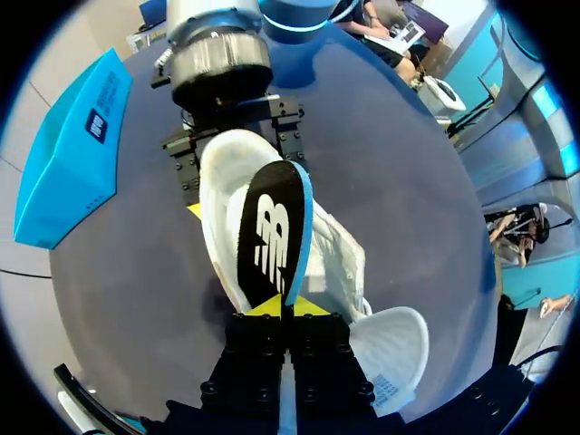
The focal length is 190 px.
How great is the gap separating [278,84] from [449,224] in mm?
379

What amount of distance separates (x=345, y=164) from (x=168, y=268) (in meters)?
0.266

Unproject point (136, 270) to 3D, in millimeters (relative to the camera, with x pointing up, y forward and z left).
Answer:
(-65, 190, 203)

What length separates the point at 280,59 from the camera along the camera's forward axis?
0.289 metres

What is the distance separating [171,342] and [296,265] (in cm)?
21.8

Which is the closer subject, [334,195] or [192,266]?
[192,266]

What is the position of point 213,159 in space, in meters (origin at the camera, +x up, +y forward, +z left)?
(0.041, 0.115, 0.050)

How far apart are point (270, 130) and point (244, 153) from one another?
147 mm

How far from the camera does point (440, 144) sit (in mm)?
278

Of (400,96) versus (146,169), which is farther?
(400,96)

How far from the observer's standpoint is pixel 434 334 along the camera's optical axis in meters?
0.200

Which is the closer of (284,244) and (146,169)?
(284,244)

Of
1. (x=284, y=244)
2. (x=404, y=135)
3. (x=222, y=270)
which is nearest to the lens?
(x=284, y=244)

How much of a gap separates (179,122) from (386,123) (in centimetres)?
34.4

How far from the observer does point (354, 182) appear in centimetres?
23.8

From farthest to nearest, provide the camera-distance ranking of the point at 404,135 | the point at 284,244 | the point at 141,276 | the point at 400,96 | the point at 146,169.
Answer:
1. the point at 400,96
2. the point at 404,135
3. the point at 146,169
4. the point at 141,276
5. the point at 284,244

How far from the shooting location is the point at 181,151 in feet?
0.482

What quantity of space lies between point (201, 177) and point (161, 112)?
10.16 inches

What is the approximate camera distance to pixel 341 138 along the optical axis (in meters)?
0.252

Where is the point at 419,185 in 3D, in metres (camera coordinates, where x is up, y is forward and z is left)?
(0.057, 0.249, -0.207)

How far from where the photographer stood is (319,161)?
0.240 metres

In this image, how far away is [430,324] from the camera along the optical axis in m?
0.204

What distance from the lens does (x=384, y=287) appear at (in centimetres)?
21.2
